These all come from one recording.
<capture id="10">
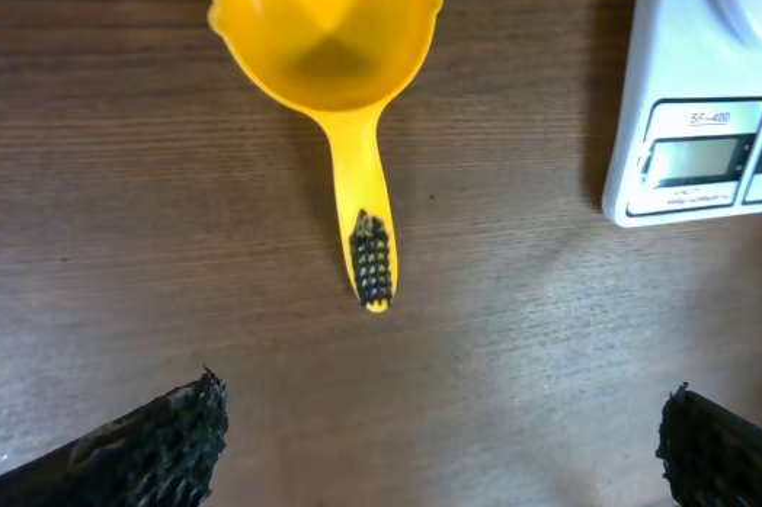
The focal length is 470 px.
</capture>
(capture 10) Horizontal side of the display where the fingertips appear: left
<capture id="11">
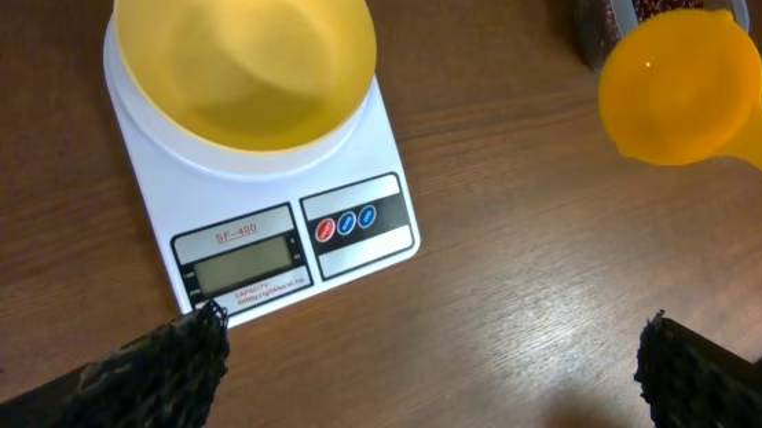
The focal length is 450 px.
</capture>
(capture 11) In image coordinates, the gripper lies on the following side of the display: right.
